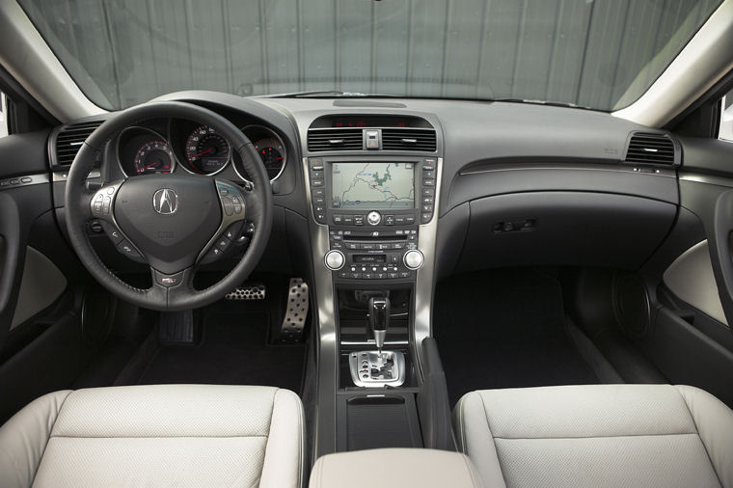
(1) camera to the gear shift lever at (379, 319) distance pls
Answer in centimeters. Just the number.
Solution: 116.2
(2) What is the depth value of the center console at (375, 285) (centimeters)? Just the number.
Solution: 119.5
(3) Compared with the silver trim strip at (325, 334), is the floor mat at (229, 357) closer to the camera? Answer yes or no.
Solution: no
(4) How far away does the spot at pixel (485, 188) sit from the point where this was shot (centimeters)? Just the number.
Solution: 126.1
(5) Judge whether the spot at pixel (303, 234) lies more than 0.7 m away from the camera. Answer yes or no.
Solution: yes
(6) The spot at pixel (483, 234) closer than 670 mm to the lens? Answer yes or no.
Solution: no
